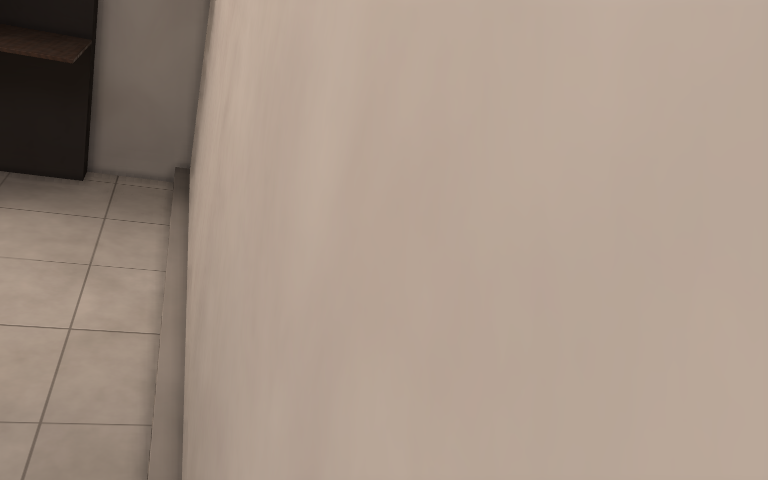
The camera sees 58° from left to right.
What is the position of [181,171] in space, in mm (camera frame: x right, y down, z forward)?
(-841, -285, 2868)

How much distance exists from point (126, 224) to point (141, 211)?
0.477 ft

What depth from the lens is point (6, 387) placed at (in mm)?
1508

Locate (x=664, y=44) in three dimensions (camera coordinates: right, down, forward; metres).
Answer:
(0.050, -0.035, 0.122)

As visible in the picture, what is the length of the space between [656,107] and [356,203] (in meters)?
0.196

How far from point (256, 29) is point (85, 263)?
1.523 meters

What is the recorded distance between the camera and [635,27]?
13.1 cm

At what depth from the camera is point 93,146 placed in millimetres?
2793

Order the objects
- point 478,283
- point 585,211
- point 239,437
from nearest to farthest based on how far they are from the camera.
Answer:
point 585,211, point 478,283, point 239,437

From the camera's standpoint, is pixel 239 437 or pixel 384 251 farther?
pixel 239 437

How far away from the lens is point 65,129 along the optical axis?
262.9cm

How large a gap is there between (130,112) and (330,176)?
2.651 m

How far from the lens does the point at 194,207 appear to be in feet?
6.688

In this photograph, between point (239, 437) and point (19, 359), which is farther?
point (19, 359)

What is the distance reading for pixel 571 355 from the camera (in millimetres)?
139

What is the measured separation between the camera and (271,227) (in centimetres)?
54.4

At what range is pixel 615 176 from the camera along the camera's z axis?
5.18 inches

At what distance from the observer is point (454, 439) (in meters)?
0.187

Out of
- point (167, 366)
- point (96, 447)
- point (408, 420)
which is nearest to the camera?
point (408, 420)

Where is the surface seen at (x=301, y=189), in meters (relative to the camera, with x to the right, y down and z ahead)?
(-0.052, -0.032, 0.439)

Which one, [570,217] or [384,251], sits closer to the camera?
[570,217]

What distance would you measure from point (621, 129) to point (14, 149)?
9.480 ft

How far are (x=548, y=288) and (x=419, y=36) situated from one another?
133 mm
